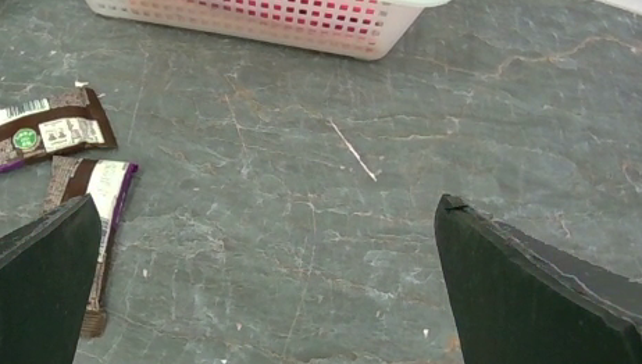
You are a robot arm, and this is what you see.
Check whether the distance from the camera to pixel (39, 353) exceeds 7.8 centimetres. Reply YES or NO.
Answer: YES.
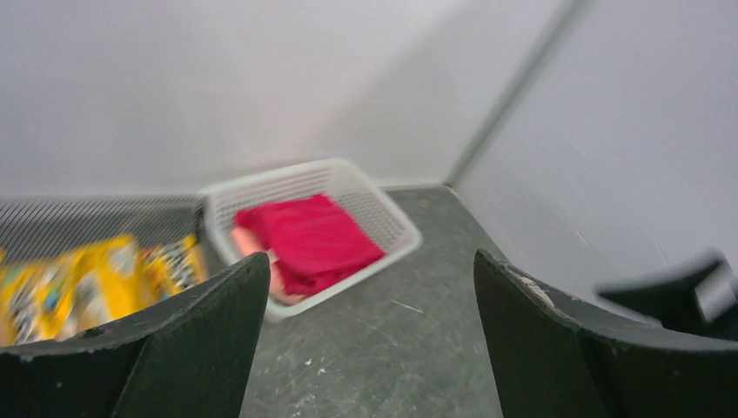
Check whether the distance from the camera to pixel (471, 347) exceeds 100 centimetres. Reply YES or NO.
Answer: NO.
